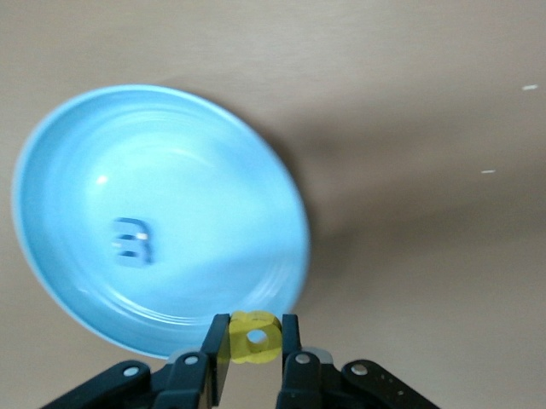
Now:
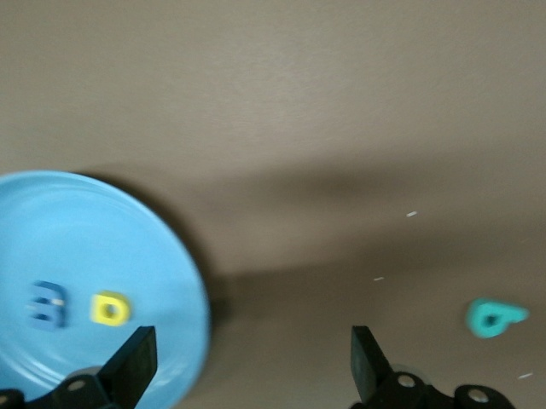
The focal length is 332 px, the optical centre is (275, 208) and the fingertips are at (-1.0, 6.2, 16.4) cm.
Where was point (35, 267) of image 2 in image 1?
[114, 202]
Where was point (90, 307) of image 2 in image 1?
[176, 239]
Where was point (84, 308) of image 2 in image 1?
[170, 241]
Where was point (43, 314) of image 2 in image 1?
[128, 251]
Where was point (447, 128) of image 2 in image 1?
out of view
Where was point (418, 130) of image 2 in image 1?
out of view
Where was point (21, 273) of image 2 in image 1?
[102, 211]
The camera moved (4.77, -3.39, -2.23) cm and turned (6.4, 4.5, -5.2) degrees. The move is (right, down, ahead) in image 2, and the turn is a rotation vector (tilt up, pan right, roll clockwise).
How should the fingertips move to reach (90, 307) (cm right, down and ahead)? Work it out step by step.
Same point in image 1: (176, 239)
Lens distortion: small
Without the rotation = (176, 239) rotated by (-6.4, -4.5, 5.2) degrees = (141, 268)
Parallax in x = 141 - 90 = 51 px
Pixels from centre = 141 - 275 = -134 px
Depth = (focal length · move right - pixels from centre · move ahead) / parallax = (332 · 4.77 - (-134) · (-2.23)) / 51 = (1583.64 - 298.82) / 51 = 1284.82 / 51 = 25.2 cm
Right of the camera ≈ -14.3 cm
Down from the camera ≈ 7.6 cm
From the fingertips = (right, down, depth) - fingertips = (-14.3, 7.6, 25.2) - (-1.0, 6.2, 16.4) = (-13.3, 1.4, 8.8) cm
Between the fingers? no
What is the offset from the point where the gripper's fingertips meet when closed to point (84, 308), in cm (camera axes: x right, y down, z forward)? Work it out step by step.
Same point in image 1: (170, 241)
Lens distortion: small
Without the rotation = (170, 241) rotated by (-6.4, -4.5, 5.2) degrees = (134, 269)
Parallax in x = 134 - 84 = 50 px
Pixels from centre = 134 - 275 = -141 px
Depth = (focal length · move right - pixels from centre · move ahead) / parallax = (332 · 4.77 - (-141) · (-2.23)) / 50 = (1583.64 - 314.43) / 50 = 1269.21 / 50 = 25.4 cm
Right of the camera ≈ -14.8 cm
Down from the camera ≈ 7.7 cm
From the fingertips = (right, down, depth) - fingertips = (-14.8, 7.7, 25.4) - (-1.0, 6.2, 16.4) = (-13.8, 1.5, 9.0) cm
Between the fingers? no
